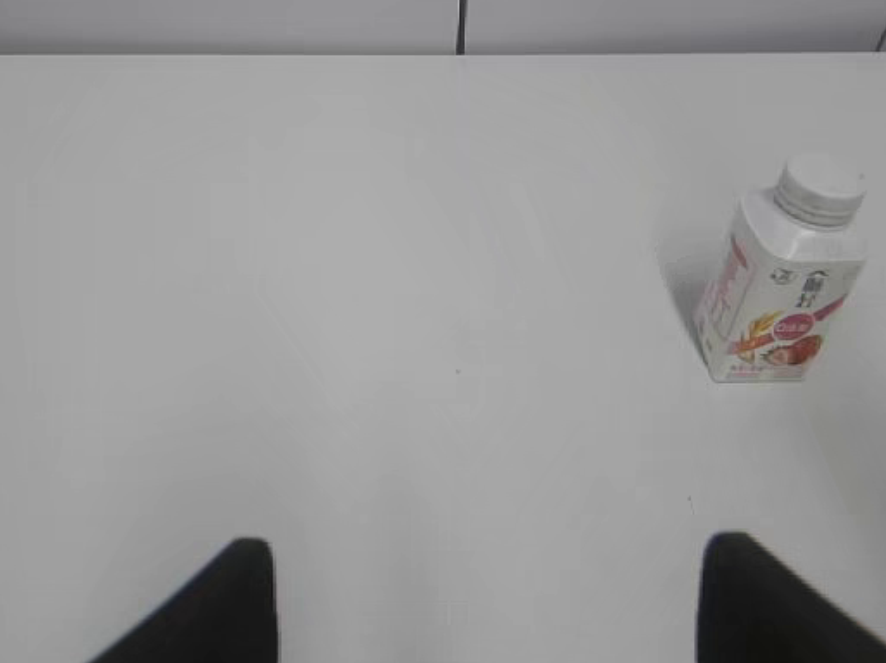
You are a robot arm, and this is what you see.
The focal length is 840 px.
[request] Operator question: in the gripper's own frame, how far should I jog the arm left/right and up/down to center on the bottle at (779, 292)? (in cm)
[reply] Right: 13.2 centimetres, down: 3.5 centimetres.
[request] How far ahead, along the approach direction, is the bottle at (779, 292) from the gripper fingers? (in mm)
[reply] 264 millimetres.
